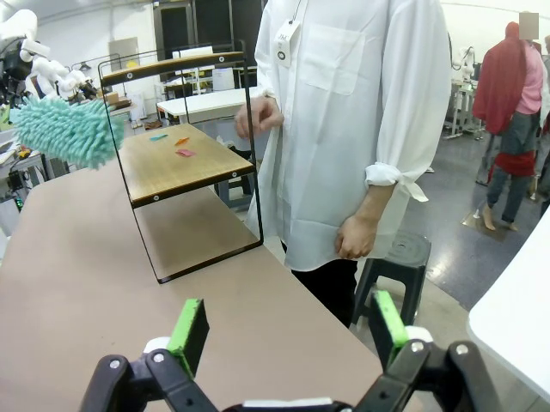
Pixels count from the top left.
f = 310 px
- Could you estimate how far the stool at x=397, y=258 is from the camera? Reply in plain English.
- Around 117 cm.
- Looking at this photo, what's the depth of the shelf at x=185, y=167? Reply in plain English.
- The depth is 51 cm.
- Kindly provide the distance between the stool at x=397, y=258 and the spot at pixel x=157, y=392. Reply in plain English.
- I get 121 cm.
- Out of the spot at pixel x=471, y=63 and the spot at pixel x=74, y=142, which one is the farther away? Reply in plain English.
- The spot at pixel x=471, y=63 is the farther one.
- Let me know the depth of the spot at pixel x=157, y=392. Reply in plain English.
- Its depth is about 9 cm.
